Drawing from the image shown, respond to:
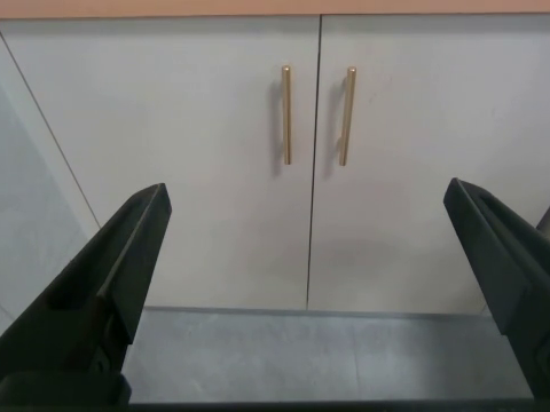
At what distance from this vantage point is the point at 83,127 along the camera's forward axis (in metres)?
0.548

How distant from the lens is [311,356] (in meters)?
0.886

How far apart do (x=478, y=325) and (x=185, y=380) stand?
28.54 inches

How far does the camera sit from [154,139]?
55.4cm

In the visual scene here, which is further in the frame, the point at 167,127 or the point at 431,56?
the point at 167,127

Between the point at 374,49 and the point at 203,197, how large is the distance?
34.7cm

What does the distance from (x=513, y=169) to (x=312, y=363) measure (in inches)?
23.40

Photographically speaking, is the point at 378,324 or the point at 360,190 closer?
the point at 360,190

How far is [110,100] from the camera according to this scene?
51.3cm

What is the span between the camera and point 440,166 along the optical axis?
0.560m

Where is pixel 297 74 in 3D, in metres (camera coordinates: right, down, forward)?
(0.028, -0.163, 0.473)

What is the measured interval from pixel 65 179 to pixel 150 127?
0.197 metres

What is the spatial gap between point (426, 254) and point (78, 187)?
632 millimetres

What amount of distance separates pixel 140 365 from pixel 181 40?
73.7 centimetres

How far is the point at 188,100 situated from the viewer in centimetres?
50.7

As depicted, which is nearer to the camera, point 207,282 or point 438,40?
point 438,40

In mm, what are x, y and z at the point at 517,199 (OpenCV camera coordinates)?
(391, -10, 599)

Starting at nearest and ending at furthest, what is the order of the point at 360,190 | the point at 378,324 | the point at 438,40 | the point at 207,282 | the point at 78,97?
1. the point at 438,40
2. the point at 78,97
3. the point at 360,190
4. the point at 207,282
5. the point at 378,324

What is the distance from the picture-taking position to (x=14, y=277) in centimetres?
54.9

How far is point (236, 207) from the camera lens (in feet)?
2.115

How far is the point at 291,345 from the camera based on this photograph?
0.907m

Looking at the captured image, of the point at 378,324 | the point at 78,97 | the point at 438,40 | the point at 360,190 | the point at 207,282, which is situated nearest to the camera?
the point at 438,40

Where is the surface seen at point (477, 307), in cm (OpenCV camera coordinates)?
(44.8, 22.5, 82.2)
